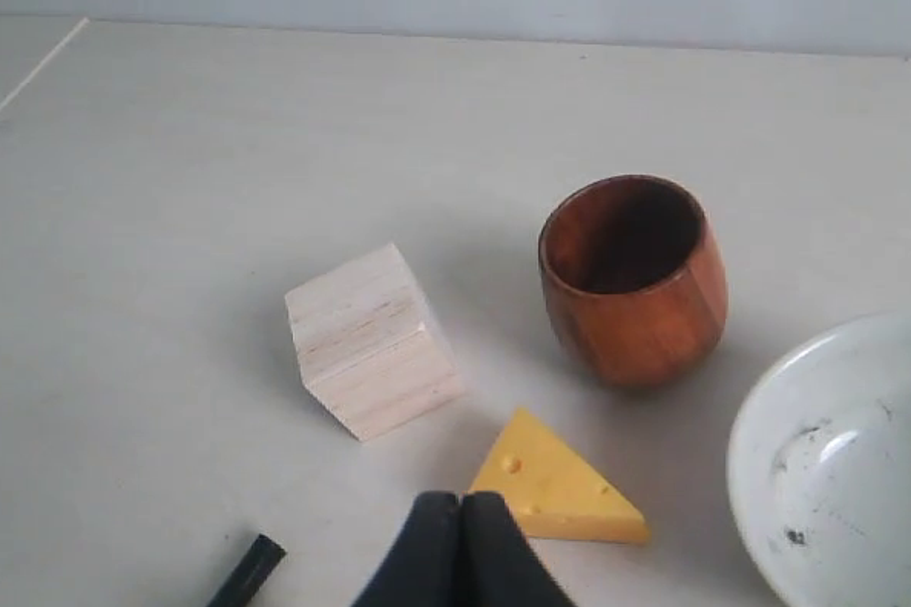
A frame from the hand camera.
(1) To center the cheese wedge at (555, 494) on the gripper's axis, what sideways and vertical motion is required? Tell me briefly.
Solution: You'd move 1.6 inches right and 3.6 inches down.
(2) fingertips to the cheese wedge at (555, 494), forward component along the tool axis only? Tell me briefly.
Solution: The cheese wedge at (555, 494): 6.4 inches.
